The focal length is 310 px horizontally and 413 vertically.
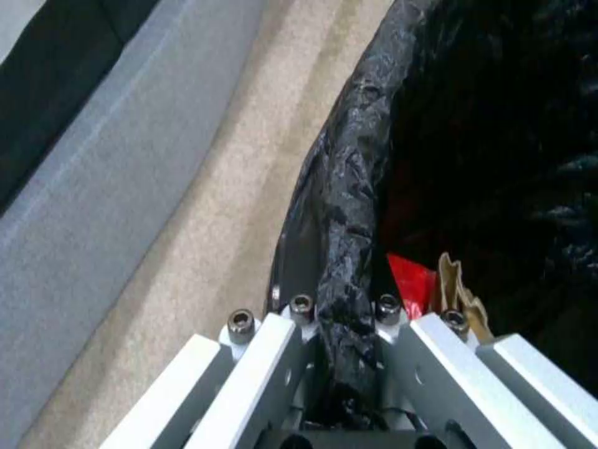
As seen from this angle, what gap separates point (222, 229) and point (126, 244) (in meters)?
0.14

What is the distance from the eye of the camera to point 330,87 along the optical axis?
23.50 inches

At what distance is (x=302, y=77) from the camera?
24.30 inches

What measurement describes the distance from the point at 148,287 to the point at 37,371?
14.6 cm

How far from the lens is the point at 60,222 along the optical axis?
346 millimetres

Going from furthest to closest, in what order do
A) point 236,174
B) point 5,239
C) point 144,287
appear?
point 236,174, point 144,287, point 5,239

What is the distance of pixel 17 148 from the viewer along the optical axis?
0.30 metres

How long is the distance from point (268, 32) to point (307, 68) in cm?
13.4

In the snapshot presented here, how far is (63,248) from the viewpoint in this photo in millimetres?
359

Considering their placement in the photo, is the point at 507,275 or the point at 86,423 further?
the point at 86,423

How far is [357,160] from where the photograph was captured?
0.11 meters

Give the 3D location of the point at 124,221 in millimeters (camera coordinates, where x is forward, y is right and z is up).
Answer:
(429, -250, 6)

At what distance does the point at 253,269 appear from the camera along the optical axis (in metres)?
0.46

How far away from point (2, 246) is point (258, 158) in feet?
1.14

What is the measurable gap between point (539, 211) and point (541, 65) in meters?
0.07

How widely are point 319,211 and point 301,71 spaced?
56.4 cm

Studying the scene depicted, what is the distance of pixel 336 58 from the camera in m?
0.63

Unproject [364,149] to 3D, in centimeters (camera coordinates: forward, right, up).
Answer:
(11.5, 2.4, 2.2)

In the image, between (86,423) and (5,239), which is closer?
(5,239)

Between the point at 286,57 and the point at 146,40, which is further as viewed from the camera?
the point at 286,57

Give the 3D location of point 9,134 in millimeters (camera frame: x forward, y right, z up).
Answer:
(285, -276, 66)

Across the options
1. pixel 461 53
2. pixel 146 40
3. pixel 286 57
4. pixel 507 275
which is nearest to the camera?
pixel 461 53

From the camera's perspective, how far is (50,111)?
12.56 inches
